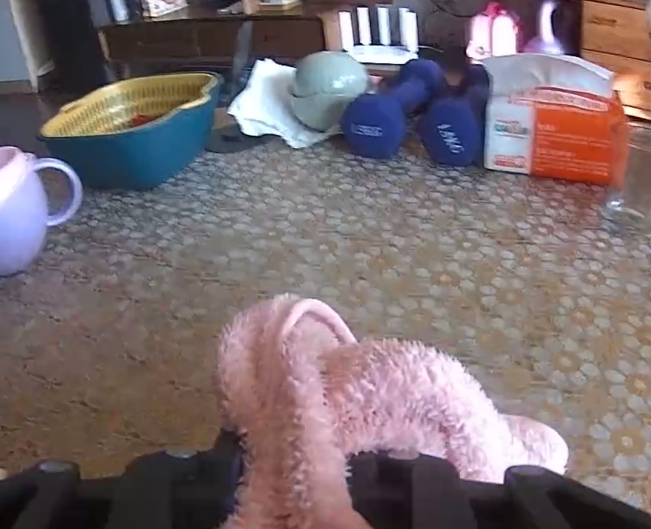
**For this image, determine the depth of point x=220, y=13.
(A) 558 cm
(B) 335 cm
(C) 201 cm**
(C) 201 cm

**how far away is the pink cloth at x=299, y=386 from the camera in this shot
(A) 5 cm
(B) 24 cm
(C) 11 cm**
(C) 11 cm

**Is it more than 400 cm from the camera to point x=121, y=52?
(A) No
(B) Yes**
(A) No

